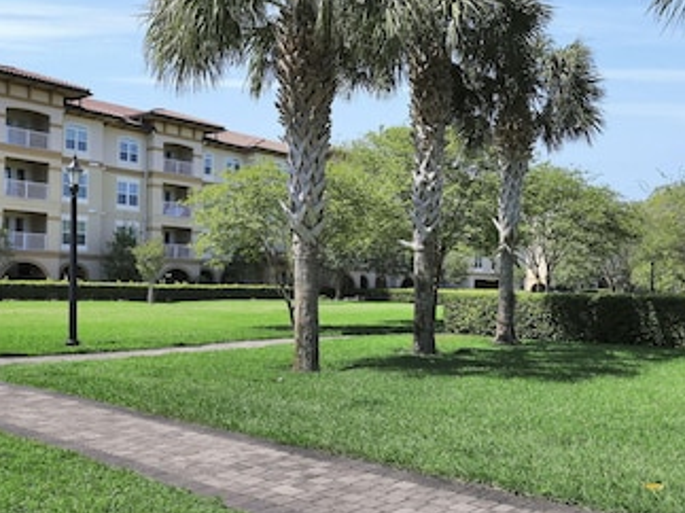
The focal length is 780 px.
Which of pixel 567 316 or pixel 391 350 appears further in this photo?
pixel 567 316

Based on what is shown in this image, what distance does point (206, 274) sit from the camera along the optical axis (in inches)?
2094

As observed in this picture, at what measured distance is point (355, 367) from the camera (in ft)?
43.4

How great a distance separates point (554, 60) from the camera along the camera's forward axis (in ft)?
60.5

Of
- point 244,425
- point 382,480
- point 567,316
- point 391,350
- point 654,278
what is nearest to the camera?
point 382,480

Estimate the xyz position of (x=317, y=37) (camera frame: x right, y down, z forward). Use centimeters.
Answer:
(-37, -338, 1225)

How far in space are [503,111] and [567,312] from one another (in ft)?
18.9

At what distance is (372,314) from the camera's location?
31.4 meters

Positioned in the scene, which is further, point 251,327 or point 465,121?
point 251,327

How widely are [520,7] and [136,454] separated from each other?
11960 millimetres

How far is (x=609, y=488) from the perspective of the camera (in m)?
5.66

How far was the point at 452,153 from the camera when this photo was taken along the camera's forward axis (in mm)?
25974

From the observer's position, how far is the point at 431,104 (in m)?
15.6

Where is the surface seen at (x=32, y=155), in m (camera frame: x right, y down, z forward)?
(-16.36, -5.30, 43.10)

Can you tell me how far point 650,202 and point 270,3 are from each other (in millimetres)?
27448

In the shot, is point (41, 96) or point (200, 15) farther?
point (41, 96)

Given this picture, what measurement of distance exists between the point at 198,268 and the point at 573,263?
79.3 feet

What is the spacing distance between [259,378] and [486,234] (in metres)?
15.0

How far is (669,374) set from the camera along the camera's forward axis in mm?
12770

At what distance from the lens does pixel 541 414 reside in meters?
8.68

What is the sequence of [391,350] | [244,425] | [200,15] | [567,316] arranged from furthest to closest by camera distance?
[567,316] → [391,350] → [200,15] → [244,425]

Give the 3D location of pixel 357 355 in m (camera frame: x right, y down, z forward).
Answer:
(0.31, 1.95, 15.31)

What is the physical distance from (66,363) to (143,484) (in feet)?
26.5
